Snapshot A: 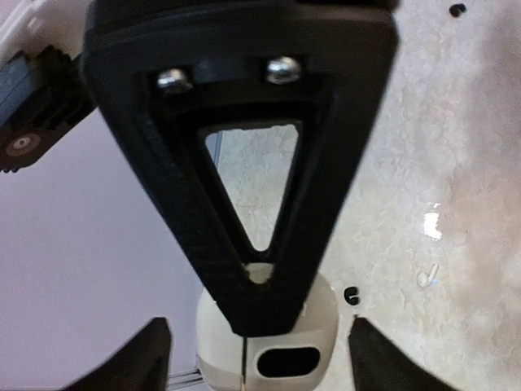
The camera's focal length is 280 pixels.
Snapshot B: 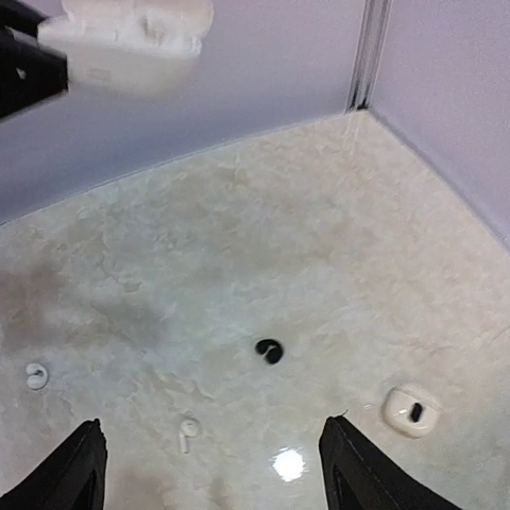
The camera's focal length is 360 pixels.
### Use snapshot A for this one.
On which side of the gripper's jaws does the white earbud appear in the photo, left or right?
Right.

